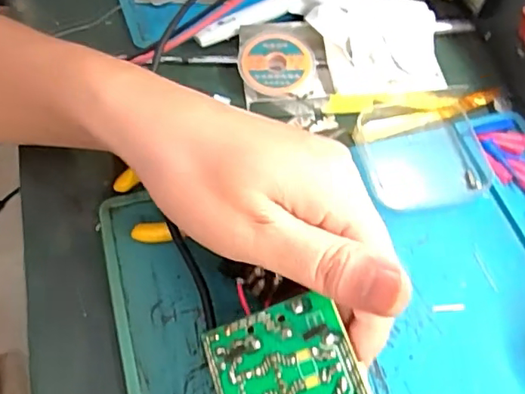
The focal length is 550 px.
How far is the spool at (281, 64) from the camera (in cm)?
33.0
